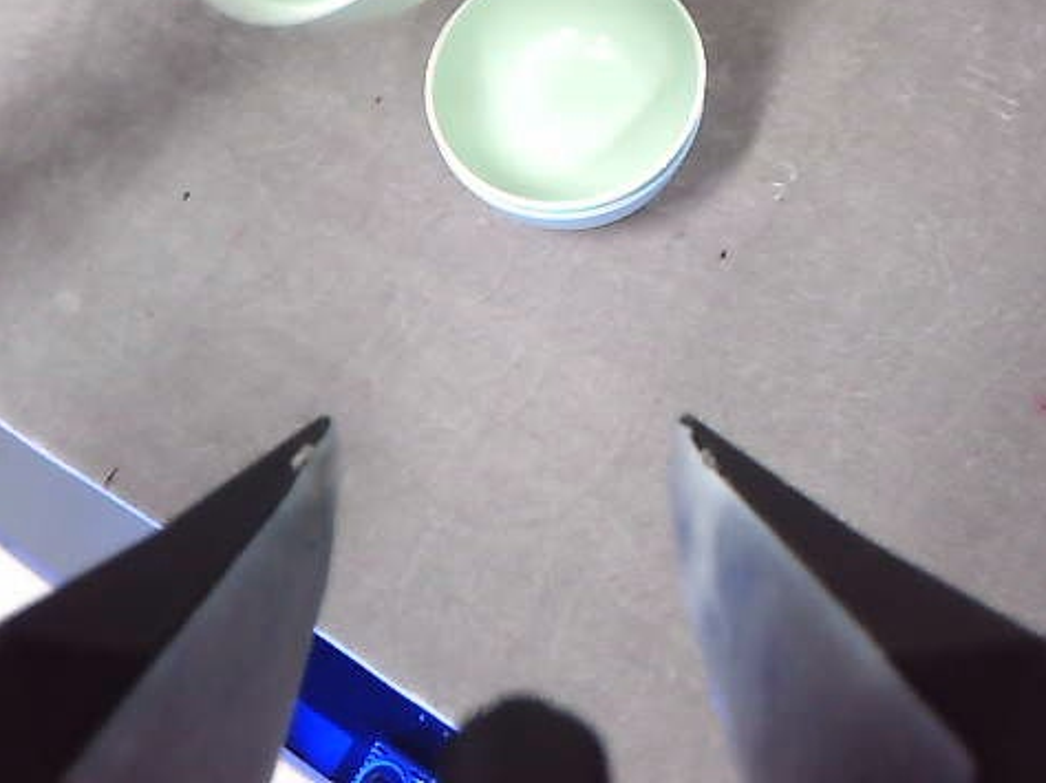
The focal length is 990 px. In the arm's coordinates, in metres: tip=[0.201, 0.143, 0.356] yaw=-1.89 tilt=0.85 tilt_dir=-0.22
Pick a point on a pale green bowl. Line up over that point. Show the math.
Pale green bowl: pixel (566, 76)
Going straight down, the gripper lands at: (586, 660)
Error right in the image ≈ -0.001 m
Error up in the image ≈ 0.294 m
Image right, in the arm's axes = (cos(yaw), sin(yaw)) = (cos(-1.89), sin(-1.89)) = (-0.314, -0.949)
Image up, in the arm's axes = (-sin(yaw), cos(yaw)) = (0.949, -0.314)
Move = error right · image right + error up · image up = -0.001 · (-0.314, -0.949) + 0.294 · (0.949, -0.314) = (0.279, -0.091) m
Target = tip + move = (0.201, 0.143) + (0.279, -0.091) = (0.480, 0.052) m
Length of the move = √(0.279² + (-0.091)²) = 0.293 m
Lined up already (within 0.02 m)? 0.293 ≥ 0.02, so no
